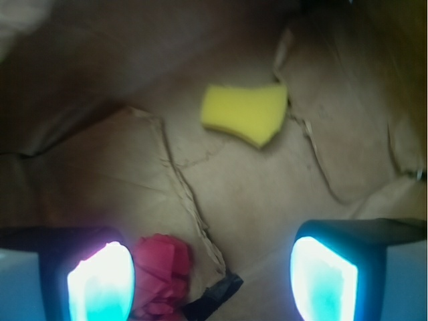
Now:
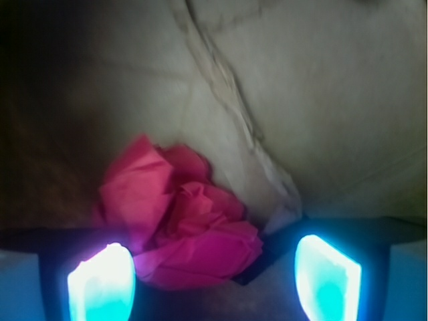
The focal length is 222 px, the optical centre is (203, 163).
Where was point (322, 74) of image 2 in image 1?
[242, 189]
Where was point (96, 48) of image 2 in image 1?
[105, 169]
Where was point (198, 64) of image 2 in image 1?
[170, 183]
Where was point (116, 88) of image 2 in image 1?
[117, 195]
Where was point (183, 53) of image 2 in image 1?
[162, 176]
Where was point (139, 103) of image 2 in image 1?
[132, 206]
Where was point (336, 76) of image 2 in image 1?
[250, 190]
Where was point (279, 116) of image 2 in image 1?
[219, 213]
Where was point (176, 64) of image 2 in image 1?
[157, 183]
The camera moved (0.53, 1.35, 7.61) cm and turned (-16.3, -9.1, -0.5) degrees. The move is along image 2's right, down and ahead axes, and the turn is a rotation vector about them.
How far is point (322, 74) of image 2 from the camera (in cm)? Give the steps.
Same point in image 1: (242, 189)
Lens distortion: small
With the camera's turn undone = (242, 189) rotated by (16.3, 9.1, 0.5) degrees = (280, 126)
Disparity in y = 126 − 74 = 52 px
Pixels from centre = 126 − 163 = -37 px
Depth = (focal length × move down − pixels from centre × move ahead) / disparity = (222 × 1.35 − (-37) × 7.61) / 52 = (299.7 − (-281.57)) / 52 = 581.27 / 52 = 11.2 cm
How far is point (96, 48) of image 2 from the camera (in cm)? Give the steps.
Same point in image 1: (105, 169)
Lens distortion: too large to triangulate
Depth by eye ≈ 11.8 cm
